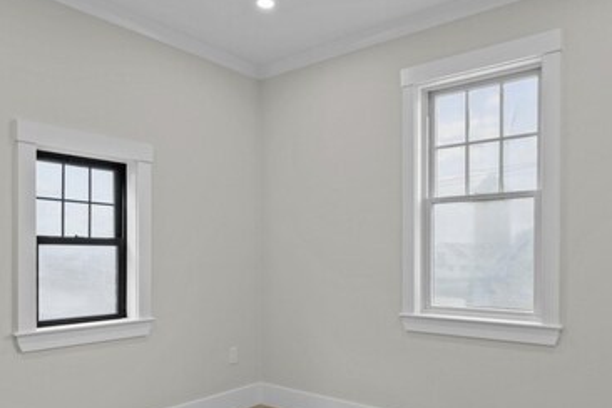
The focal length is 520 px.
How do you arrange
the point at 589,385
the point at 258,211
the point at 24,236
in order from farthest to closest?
1. the point at 258,211
2. the point at 24,236
3. the point at 589,385

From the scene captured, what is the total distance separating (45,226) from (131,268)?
1.93 ft

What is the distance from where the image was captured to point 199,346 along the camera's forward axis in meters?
3.90

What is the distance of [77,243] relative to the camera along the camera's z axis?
134 inches

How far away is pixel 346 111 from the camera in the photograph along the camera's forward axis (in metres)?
3.86

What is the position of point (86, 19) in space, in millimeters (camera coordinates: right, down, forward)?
(-1323, -1117, 3432)

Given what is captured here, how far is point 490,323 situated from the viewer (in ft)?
9.73

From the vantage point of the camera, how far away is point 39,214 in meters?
3.24

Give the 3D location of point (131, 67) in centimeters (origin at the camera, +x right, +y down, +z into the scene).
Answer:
(-113, -89, 364)

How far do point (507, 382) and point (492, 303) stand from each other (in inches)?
18.5

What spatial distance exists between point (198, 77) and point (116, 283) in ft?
5.26

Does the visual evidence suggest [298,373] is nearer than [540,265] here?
No

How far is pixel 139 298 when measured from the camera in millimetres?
3595

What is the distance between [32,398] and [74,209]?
3.68ft

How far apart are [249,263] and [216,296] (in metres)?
0.42

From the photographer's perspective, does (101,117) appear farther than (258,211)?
No

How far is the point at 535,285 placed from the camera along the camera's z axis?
287 cm

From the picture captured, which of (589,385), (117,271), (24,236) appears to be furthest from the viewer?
(117,271)

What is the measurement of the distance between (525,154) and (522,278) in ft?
2.41

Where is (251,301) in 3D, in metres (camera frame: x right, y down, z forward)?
(-0.43, 0.81, 4.31)

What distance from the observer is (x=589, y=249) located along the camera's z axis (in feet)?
8.69

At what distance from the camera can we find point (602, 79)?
105 inches
